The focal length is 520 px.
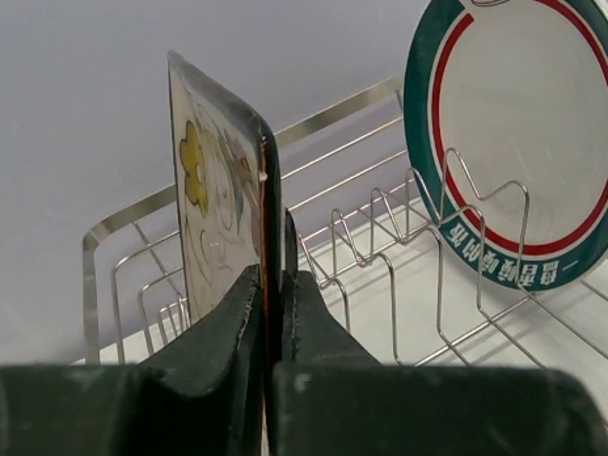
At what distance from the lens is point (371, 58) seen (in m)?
0.418

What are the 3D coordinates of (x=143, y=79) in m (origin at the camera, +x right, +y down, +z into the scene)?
(-0.116, -0.107, 0.369)

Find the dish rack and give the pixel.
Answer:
(381,245)

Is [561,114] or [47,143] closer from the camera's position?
[561,114]

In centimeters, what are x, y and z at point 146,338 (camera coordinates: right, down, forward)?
(-12.4, 8.7, 40.3)

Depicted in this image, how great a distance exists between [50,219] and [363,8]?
0.960 ft

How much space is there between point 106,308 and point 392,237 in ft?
0.830

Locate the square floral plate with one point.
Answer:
(215, 212)

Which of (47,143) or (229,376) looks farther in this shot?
(47,143)

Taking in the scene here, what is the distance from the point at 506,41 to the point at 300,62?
0.517ft

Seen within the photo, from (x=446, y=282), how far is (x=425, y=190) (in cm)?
7.3

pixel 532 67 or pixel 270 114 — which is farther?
pixel 270 114

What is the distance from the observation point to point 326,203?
1.508ft

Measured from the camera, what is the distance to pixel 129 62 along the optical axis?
1.183 feet

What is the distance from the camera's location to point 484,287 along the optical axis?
1.192 feet

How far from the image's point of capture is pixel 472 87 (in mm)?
344

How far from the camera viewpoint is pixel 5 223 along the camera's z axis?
383mm

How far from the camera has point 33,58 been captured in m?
0.340

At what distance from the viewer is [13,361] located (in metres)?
0.436
